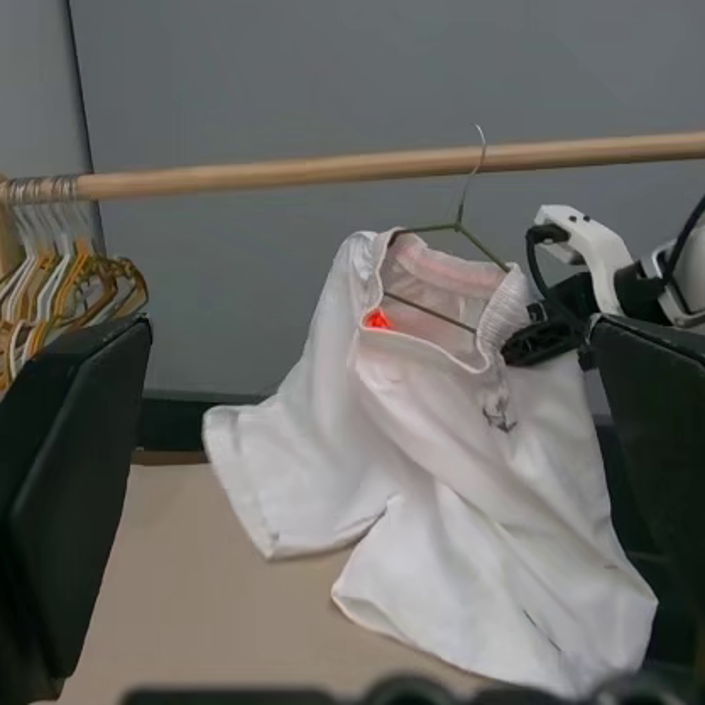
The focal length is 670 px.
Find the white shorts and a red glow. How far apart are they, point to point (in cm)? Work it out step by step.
White shorts: pixel (442, 470), depth ≈ 52.3 cm
Red glow: pixel (374, 318), depth ≈ 55.0 cm
Gap across the image ≈ 13.0 cm
Depth gap = 55.0 − 52.3 = 2.7 cm
Distance = √(gap across the image² + depth gap²) = √(13.0² + 2.7²) = 13.3 cm
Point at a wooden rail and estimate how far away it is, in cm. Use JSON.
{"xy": [325, 166], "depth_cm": 64.7}
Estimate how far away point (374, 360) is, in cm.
54.3
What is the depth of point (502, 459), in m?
0.504
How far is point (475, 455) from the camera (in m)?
0.519
